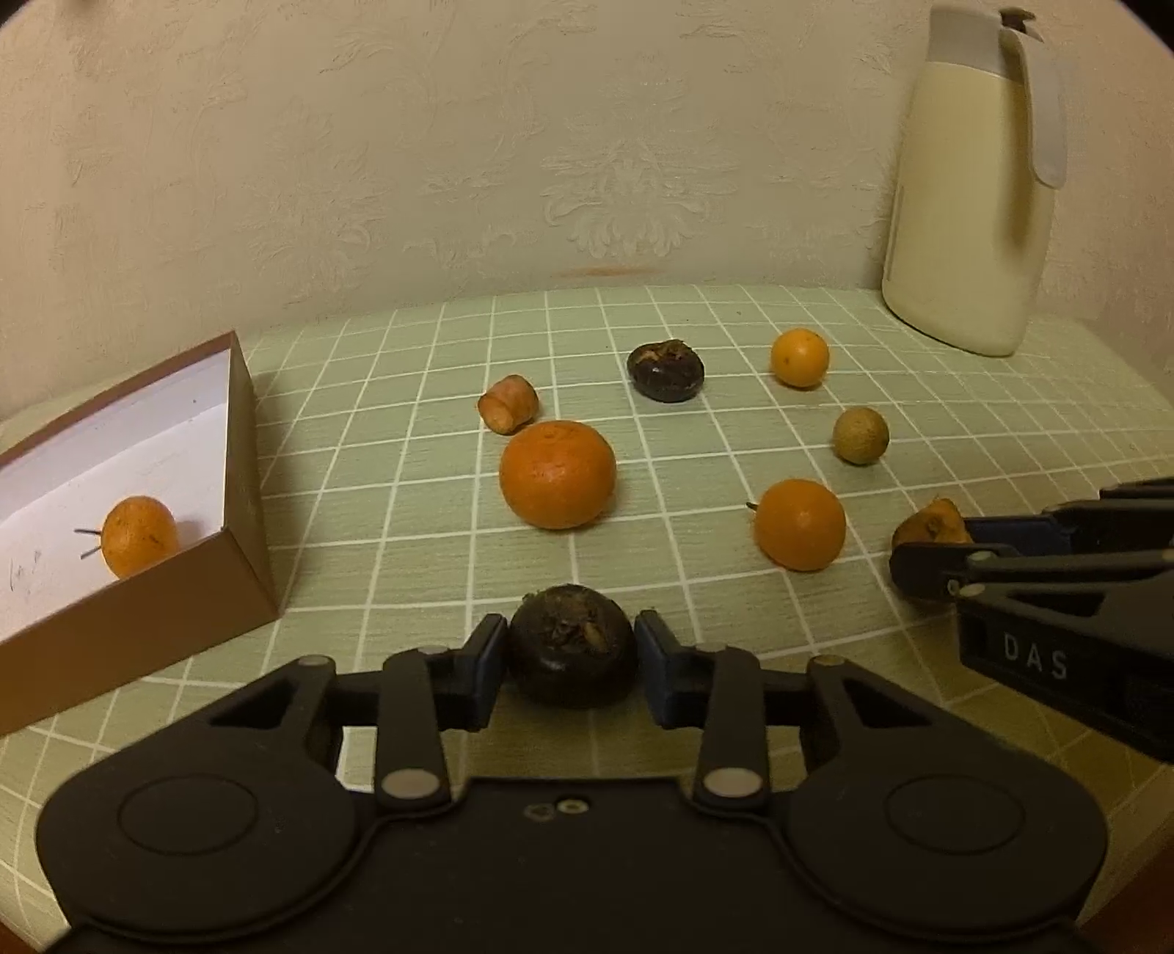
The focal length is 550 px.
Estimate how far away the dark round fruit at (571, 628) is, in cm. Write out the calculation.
Physical span: about 3.4 cm
Opposite edges: (571, 584), (571, 707)
Span in the image = 707 - 584 = 123 px
Depth = focal length * physical span / span in the image = 550 * 3.4 / 123 = 15.2 cm
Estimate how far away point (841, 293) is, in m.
0.398
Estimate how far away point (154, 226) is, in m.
0.320
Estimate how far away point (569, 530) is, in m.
0.212
